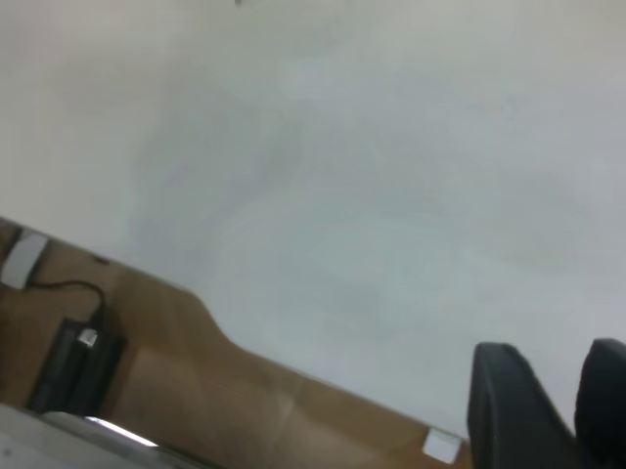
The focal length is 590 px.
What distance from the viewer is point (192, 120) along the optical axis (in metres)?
0.478

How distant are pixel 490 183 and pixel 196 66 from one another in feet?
0.834

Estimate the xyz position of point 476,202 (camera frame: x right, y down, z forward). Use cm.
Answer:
(12.5, -2.7, 44.0)

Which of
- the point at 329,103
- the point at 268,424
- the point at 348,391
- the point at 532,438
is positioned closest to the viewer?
the point at 532,438

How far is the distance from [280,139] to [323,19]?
0.379ft

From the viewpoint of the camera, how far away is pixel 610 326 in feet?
1.332

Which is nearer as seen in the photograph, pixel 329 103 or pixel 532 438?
pixel 532 438

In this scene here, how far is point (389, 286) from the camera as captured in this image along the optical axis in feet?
1.392

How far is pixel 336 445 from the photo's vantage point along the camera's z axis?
122.2cm

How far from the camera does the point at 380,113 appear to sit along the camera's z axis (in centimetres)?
46.8

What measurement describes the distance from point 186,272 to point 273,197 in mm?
85

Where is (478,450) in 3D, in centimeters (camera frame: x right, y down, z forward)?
(3.3, 4.1, 11.7)

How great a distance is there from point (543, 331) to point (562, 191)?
0.349ft

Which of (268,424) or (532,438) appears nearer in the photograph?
(532,438)

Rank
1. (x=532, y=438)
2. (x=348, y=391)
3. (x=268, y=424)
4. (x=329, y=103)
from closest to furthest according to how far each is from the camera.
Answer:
(x=532, y=438), (x=348, y=391), (x=329, y=103), (x=268, y=424)

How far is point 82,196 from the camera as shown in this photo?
463mm

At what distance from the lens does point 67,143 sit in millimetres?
479

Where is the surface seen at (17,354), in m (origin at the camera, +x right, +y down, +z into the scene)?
(-0.652, 0.258, 1.349)

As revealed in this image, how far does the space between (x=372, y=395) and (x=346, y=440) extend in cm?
87.7

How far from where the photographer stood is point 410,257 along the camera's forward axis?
430mm

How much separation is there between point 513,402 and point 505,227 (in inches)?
13.86

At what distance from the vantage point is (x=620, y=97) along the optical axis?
45.9 centimetres

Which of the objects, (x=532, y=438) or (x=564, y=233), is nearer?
(x=532, y=438)
